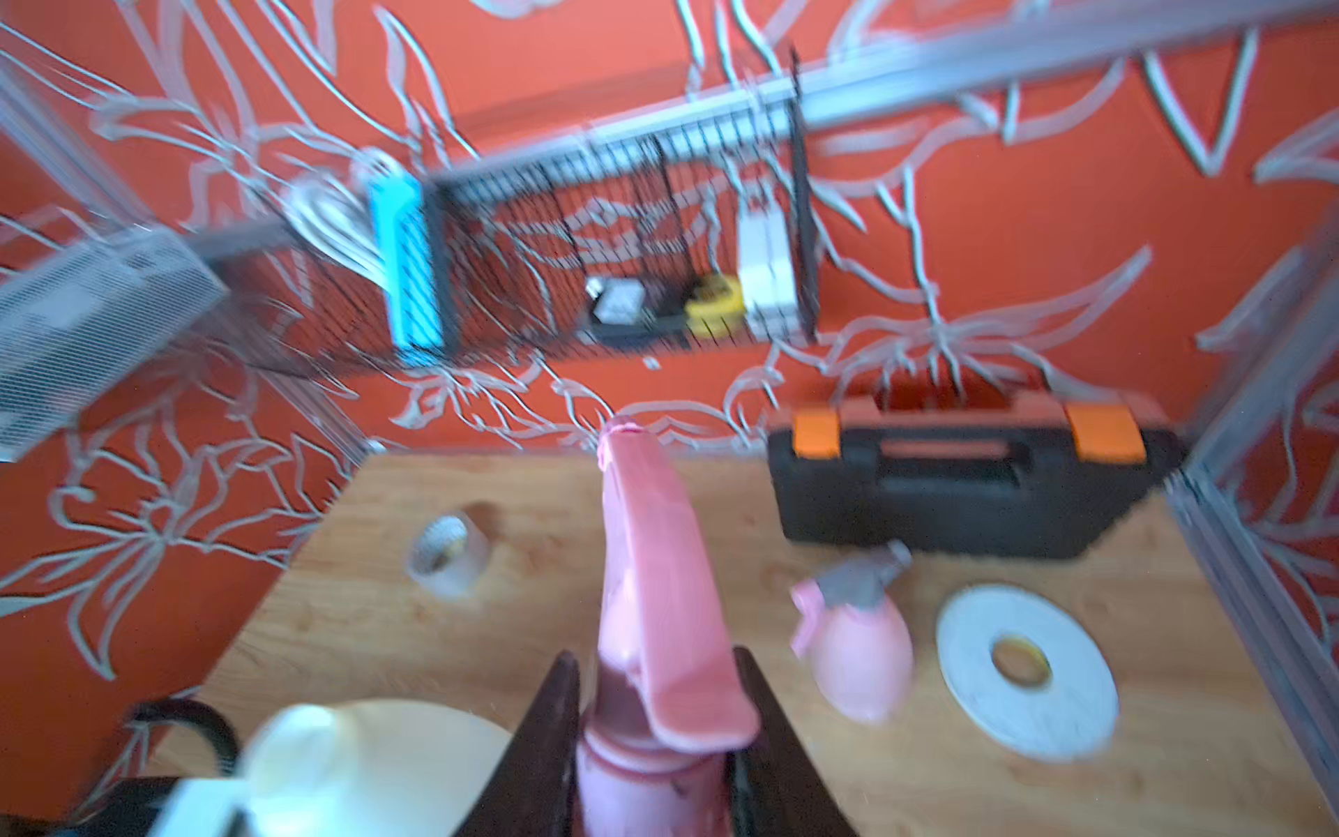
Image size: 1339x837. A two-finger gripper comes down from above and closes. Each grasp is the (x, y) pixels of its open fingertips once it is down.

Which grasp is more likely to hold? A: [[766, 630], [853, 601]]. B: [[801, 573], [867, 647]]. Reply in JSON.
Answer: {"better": "B", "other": "finger_hits_object"}

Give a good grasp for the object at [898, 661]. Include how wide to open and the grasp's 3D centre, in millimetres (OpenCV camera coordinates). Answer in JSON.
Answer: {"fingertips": [[852, 544], [911, 625]], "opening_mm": 61, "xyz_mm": [156, 112, 323]}

